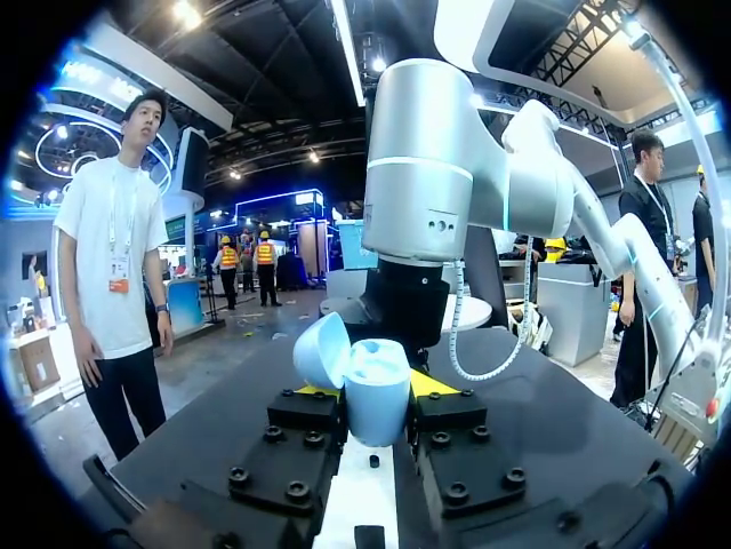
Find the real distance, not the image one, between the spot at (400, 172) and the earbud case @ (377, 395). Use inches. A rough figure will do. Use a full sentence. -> Measured in 3D, the distance from the spot at (400, 172) to the earbud case @ (377, 395) is 6in.
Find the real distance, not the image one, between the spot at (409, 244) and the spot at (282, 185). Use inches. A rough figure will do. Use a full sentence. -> Measured in 3D, the distance from the spot at (409, 244) to the spot at (282, 185) is 252in.
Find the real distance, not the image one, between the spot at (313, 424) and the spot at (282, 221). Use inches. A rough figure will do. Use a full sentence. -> Measured in 3D, the distance from the spot at (313, 424) to the spot at (282, 221) is 246in.
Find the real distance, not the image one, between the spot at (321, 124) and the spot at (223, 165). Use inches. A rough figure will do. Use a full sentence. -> Measured in 3D, the distance from the spot at (321, 124) to the spot at (223, 165) is 109in.
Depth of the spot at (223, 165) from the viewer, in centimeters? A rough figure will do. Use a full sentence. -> Seen from the camera, the spot at (223, 165) lies at a depth of 476cm.
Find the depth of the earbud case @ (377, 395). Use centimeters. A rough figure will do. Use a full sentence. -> In camera coordinates, the earbud case @ (377, 395) has a depth of 8cm.
